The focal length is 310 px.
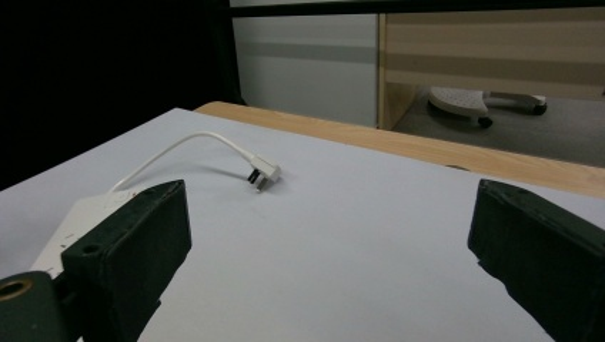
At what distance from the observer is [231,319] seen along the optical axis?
9.63 inches

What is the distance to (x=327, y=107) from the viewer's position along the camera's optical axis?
5.337ft

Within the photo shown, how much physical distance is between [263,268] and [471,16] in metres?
1.312

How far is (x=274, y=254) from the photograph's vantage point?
29.5cm

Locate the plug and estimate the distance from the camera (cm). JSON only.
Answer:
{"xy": [263, 173], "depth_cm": 37.2}

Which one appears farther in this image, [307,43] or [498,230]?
[307,43]

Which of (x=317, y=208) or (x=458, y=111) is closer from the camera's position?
(x=317, y=208)

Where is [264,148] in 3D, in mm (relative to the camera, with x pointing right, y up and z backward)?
(-56, 33, -470)

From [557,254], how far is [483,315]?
198 millimetres

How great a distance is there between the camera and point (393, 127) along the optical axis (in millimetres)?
1696

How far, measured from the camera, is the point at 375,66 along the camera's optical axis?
1413mm

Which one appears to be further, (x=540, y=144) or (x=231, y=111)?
(x=540, y=144)

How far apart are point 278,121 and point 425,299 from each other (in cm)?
42.1

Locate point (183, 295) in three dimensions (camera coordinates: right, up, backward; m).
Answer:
(-0.103, -0.109, -0.269)

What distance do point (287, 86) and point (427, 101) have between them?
2.905ft

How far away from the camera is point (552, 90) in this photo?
1.173 m

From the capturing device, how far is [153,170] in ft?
1.494

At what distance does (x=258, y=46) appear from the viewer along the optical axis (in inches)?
63.68
